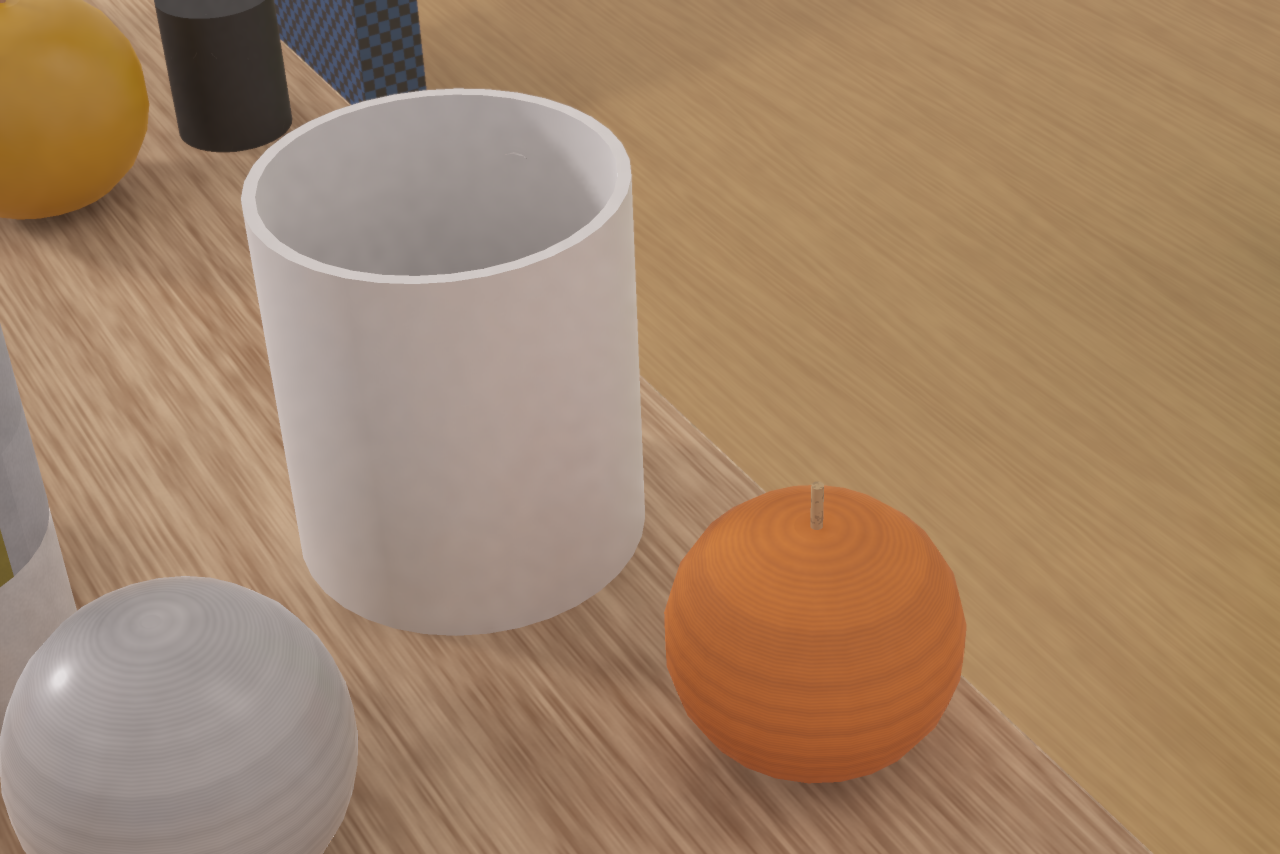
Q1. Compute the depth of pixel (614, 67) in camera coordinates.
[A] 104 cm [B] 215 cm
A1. [B]

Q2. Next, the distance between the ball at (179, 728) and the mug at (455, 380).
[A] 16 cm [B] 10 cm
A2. [B]

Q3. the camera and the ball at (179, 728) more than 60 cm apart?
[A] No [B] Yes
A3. [A]

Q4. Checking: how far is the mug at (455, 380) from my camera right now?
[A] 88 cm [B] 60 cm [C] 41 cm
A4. [C]

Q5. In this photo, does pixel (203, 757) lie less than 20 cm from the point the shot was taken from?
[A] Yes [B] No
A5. [B]

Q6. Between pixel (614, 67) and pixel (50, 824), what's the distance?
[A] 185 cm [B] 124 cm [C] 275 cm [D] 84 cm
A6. [A]

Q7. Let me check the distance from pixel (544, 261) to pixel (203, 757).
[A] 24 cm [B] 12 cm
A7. [B]

